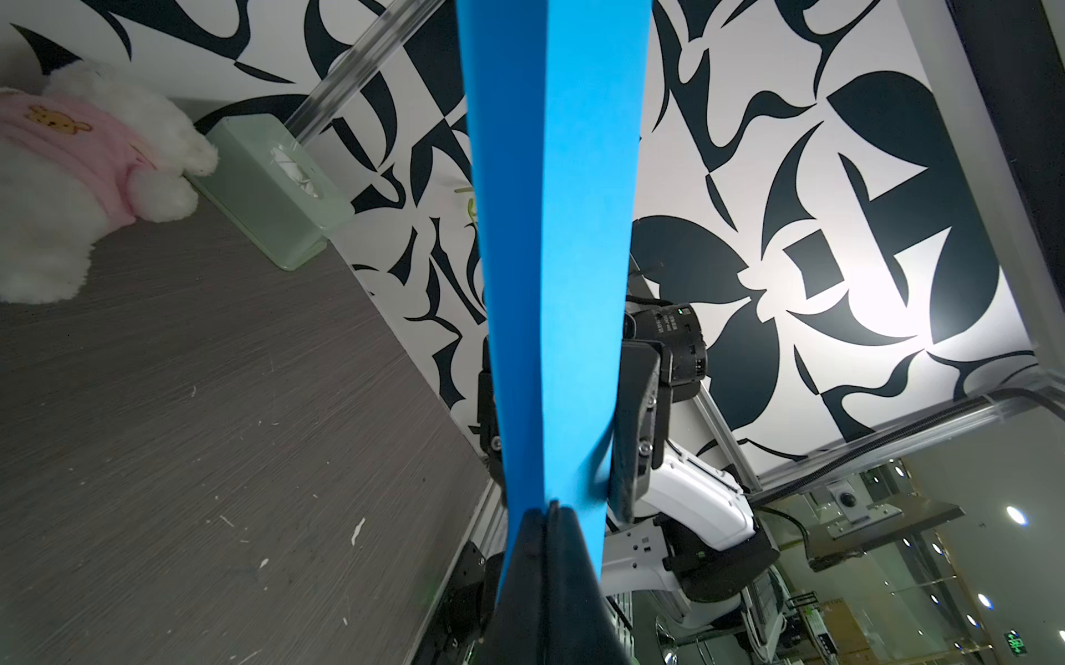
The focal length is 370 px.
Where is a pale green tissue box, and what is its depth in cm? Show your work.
Pixel: (268, 185)
Opposite edges: (233, 222), (305, 150)
Span in the image = √((305 - 233)² + (222 - 150)²) = 102 px
True span ≈ 15.2 cm
Distance from the camera = focal length · true span / span in the image = 370 · 15.2 / 102 = 55.1 cm
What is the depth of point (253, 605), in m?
0.376
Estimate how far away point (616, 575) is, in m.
0.447
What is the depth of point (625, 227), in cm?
8.1
